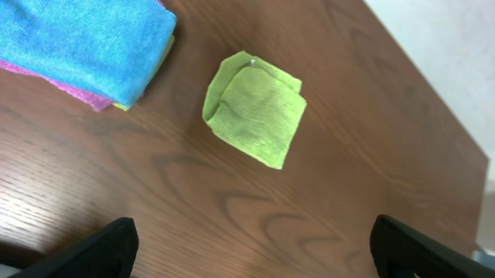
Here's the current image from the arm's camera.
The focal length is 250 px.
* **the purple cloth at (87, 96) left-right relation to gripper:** left
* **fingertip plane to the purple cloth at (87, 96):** 21.4 centimeters
